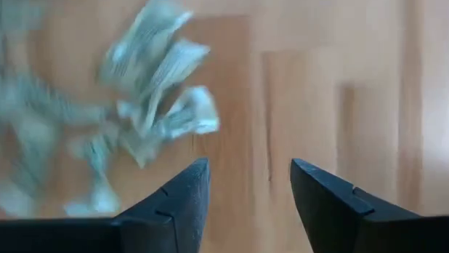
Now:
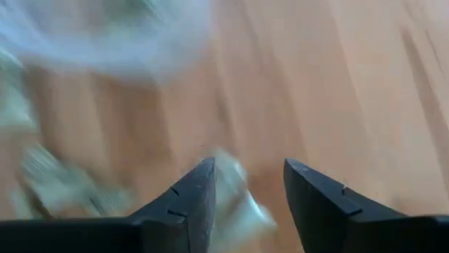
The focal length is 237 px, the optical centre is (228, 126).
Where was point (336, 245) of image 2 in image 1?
on the gripper
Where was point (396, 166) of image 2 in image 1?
[351, 50]
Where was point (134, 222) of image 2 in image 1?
on the gripper
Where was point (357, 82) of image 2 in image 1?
out of view
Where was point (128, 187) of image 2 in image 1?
[38, 27]
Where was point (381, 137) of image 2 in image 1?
[342, 14]
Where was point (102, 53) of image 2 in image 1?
out of view
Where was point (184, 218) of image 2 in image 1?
on the gripper
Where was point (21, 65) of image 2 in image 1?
out of view
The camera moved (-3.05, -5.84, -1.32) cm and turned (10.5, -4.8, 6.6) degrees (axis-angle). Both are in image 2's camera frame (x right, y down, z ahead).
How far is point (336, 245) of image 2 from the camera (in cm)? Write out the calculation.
Match in image 1: it moves with the camera, so can't triangulate
Estimated depth ≈ 6.3 cm
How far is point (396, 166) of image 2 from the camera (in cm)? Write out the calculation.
Match in image 1: (351, 50)
Lens distortion: small
With the camera's turn undone = (351, 50) rotated by (-10.5, 4.8, -6.6) degrees = (364, 79)
Disparity in y = 79 − 166 = -87 px
Pixels from centre = 79 − 126 = -47 px
Depth = (focal length × move down − pixels from centre × move ahead) ÷ disparity = (237 × (-5.84) − (-47) × (-1.32)) ÷ (-87) = (-1384.08 − 62.04) ÷ (-87) = -1446.12 ÷ (-87) = 16.6 cm
